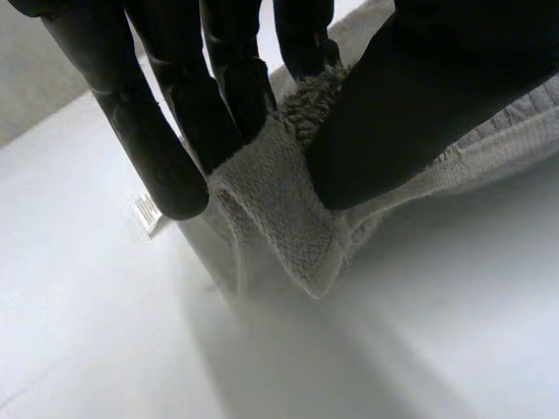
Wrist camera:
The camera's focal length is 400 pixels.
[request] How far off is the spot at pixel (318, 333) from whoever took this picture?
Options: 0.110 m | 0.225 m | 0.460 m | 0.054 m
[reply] 0.225 m
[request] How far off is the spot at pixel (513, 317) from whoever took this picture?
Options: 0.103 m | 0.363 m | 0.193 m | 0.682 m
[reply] 0.193 m
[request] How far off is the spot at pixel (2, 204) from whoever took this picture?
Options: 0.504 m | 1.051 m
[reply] 0.504 m
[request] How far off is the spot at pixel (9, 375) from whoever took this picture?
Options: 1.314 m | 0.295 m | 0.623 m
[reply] 0.295 m
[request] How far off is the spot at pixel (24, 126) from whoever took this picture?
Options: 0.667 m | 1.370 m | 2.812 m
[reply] 0.667 m
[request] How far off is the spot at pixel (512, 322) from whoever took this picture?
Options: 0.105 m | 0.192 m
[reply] 0.192 m
